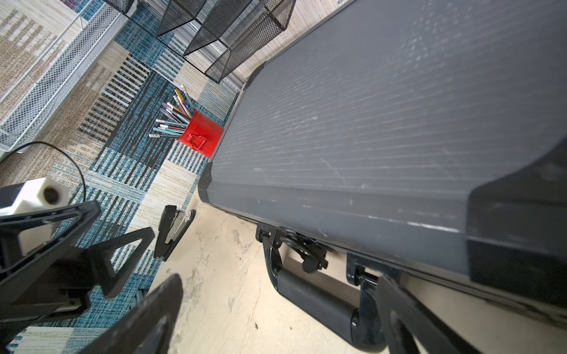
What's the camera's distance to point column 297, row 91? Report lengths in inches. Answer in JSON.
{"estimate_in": 7.4}
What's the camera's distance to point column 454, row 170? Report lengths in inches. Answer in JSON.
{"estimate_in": 3.0}
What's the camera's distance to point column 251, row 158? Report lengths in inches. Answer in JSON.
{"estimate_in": 7.8}
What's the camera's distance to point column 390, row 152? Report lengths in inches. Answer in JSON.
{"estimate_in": 3.8}
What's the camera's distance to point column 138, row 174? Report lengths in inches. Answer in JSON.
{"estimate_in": 23.3}
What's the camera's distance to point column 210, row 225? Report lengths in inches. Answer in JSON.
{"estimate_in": 17.2}
